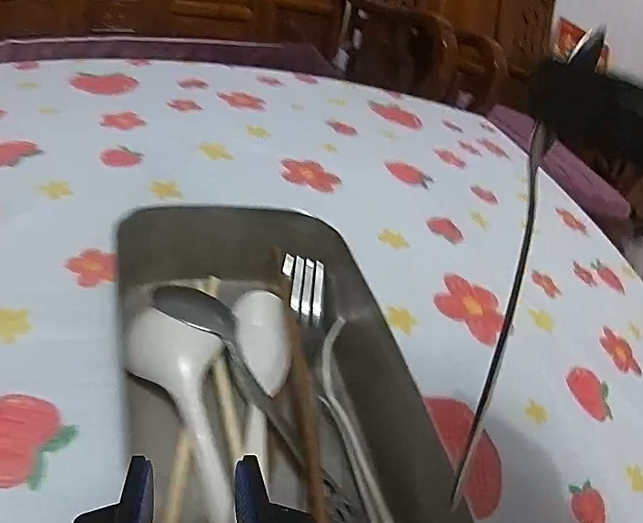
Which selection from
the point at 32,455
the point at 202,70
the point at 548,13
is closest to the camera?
the point at 32,455

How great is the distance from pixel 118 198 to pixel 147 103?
0.646 ft

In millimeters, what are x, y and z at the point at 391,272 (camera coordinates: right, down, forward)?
(52, 7, 360)

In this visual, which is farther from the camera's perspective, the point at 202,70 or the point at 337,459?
the point at 202,70

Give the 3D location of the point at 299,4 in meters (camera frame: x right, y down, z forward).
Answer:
(-0.018, -0.706, 1.222)

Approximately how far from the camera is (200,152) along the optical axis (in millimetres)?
420

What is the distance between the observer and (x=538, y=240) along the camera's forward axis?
503 mm

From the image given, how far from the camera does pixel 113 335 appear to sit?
0.783ft

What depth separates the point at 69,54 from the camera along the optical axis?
90.4 cm

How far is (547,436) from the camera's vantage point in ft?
0.930

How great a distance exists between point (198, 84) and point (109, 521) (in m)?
0.565

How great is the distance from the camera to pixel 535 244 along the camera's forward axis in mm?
492

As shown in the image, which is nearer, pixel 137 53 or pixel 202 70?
pixel 202 70

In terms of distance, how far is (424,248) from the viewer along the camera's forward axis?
0.401m

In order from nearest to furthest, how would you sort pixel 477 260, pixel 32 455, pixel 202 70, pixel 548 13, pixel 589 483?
1. pixel 32 455
2. pixel 589 483
3. pixel 477 260
4. pixel 202 70
5. pixel 548 13

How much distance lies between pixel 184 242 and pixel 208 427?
108mm

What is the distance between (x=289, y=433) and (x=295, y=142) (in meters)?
0.338

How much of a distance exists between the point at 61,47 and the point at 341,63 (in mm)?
674

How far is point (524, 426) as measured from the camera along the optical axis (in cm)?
28.4

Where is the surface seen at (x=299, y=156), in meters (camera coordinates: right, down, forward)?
(-0.018, -0.100, 0.464)

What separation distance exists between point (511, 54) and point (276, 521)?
174.2 centimetres

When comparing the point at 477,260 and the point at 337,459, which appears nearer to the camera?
the point at 337,459

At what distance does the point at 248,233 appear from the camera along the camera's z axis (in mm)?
275
